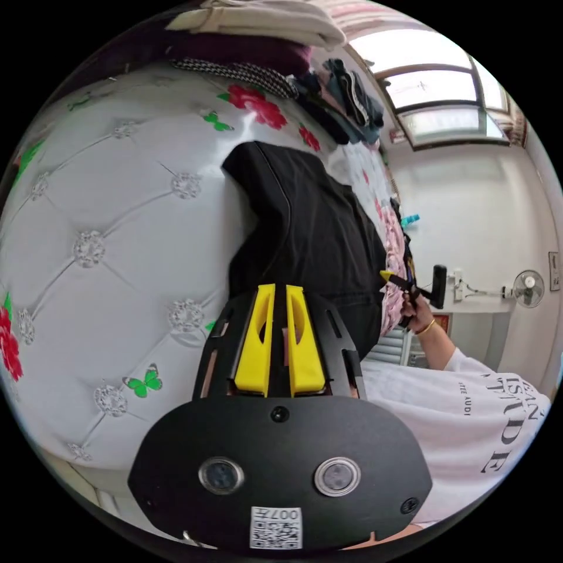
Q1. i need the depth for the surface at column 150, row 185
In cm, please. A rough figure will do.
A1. 11 cm

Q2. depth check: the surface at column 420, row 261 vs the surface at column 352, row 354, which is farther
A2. The surface at column 420, row 261

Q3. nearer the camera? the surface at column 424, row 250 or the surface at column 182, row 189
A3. The surface at column 182, row 189

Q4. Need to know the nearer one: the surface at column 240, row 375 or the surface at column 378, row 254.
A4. The surface at column 240, row 375

